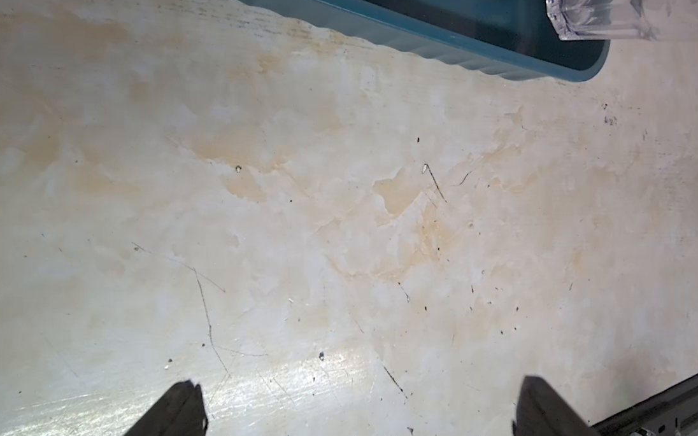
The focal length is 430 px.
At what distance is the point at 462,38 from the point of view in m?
0.240

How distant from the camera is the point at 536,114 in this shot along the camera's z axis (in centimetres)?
39.1

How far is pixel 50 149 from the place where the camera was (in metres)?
0.205

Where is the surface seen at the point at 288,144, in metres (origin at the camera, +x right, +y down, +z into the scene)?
(-0.038, -0.045, 0.267)

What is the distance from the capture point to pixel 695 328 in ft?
1.882

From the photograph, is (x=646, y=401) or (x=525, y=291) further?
(x=646, y=401)

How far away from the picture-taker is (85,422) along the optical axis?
0.733ft

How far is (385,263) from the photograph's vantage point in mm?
311

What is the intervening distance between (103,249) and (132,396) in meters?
0.073

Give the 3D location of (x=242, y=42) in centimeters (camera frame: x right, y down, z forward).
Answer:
(-6.3, -10.0, 24.7)

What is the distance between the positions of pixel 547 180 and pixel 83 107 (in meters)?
0.374

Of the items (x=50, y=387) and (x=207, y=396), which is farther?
(x=207, y=396)

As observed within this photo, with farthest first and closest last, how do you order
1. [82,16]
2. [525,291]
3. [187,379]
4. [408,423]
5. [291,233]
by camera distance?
1. [525,291]
2. [408,423]
3. [291,233]
4. [187,379]
5. [82,16]

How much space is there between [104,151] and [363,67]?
16.8 cm

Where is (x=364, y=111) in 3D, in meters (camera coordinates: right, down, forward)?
(0.011, -0.071, 0.294)

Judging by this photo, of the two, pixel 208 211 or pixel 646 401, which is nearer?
pixel 208 211

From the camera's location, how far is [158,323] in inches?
9.33

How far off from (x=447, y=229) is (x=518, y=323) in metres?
0.117

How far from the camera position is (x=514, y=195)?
379mm

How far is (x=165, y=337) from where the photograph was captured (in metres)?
0.239

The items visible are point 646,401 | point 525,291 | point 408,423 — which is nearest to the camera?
point 408,423

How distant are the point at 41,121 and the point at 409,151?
22.5 centimetres

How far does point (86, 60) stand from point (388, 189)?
196 millimetres
